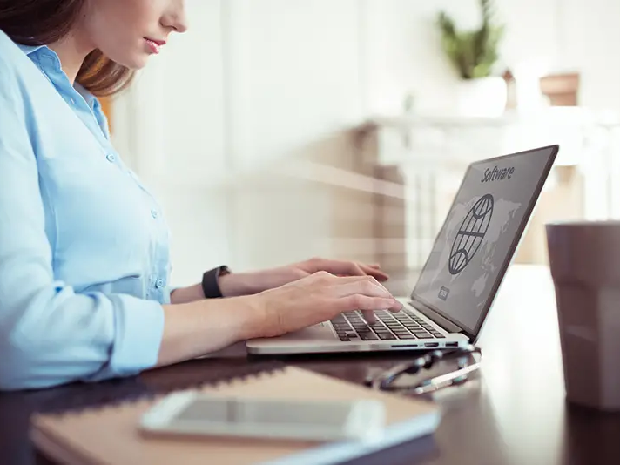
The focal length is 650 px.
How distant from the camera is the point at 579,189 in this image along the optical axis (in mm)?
3018

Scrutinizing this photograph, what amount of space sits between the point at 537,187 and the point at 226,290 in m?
0.55

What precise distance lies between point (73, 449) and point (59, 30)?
0.68 meters

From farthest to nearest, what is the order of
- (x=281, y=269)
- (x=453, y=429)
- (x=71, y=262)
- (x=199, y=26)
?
(x=199, y=26)
(x=281, y=269)
(x=71, y=262)
(x=453, y=429)

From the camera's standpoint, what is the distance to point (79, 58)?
1.00 m

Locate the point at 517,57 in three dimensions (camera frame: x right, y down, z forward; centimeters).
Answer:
(103, -87, 324)

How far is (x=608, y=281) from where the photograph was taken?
47 cm

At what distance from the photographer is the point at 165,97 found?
2.76 meters

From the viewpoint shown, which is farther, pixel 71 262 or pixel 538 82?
pixel 538 82

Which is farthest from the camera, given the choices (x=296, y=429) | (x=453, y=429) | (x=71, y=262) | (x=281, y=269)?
(x=281, y=269)

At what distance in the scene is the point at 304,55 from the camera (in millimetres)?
2965

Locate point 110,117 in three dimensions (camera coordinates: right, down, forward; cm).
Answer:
(-83, -48, 267)

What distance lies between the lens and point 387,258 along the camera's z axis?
3.01 meters

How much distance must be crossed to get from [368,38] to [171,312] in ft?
8.63

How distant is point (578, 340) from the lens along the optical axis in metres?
0.50

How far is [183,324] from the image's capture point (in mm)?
655

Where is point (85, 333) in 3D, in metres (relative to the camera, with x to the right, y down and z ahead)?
(-0.21, 0.09, 0.60)

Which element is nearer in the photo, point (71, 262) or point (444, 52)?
point (71, 262)

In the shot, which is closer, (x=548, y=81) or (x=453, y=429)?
(x=453, y=429)

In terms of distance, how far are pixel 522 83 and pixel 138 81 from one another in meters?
1.79

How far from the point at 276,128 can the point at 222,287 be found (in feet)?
6.45

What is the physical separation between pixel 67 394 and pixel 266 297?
0.24 meters

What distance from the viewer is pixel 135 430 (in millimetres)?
389
